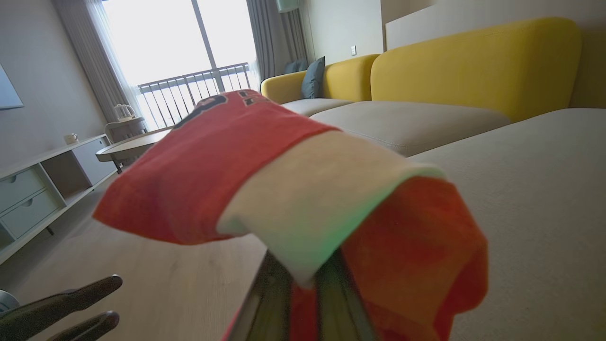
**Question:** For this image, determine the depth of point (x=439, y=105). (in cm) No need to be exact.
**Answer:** 106cm

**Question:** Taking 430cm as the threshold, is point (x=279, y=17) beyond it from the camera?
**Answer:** no

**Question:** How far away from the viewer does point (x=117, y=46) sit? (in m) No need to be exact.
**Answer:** 2.73m

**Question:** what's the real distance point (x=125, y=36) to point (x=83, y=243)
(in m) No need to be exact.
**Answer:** 2.71m

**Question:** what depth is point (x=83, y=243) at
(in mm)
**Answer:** 1341mm

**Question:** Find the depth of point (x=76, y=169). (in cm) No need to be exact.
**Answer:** 170cm

